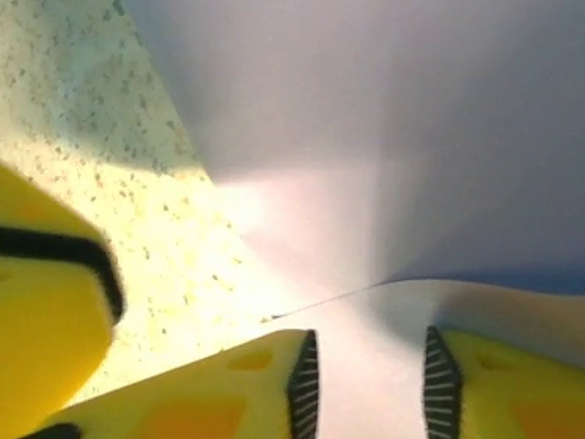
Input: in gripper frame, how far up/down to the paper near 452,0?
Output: 5.3 cm up
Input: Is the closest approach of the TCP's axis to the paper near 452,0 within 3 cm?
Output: nope
